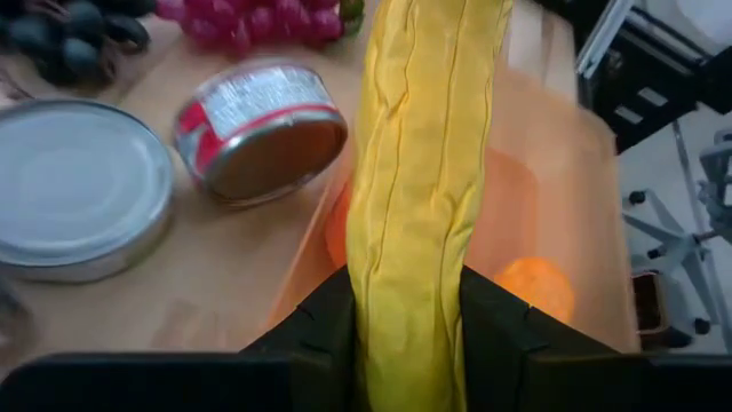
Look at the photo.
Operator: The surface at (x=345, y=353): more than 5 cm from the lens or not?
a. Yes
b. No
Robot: a
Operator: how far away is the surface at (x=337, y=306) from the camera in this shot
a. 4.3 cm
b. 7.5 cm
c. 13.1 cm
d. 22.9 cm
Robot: b
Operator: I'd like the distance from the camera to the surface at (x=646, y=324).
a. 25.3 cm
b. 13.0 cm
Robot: a
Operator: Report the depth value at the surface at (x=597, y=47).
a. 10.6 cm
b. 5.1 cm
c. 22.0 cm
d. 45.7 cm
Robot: d
